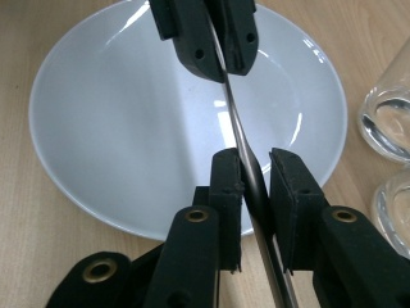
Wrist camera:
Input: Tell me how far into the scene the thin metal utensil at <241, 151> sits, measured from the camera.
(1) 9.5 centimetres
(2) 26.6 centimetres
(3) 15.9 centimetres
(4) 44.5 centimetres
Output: (1) 9.5 centimetres
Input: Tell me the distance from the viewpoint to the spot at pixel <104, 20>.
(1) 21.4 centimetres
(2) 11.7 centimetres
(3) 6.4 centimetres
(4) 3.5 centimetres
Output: (1) 21.4 centimetres
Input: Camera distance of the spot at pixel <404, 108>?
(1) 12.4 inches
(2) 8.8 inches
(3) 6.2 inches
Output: (3) 6.2 inches
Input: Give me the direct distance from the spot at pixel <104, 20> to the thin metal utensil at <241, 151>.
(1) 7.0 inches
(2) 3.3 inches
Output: (1) 7.0 inches
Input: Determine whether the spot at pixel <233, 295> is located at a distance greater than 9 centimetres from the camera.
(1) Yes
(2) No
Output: (1) Yes
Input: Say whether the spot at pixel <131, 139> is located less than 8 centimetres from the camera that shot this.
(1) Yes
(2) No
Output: (2) No
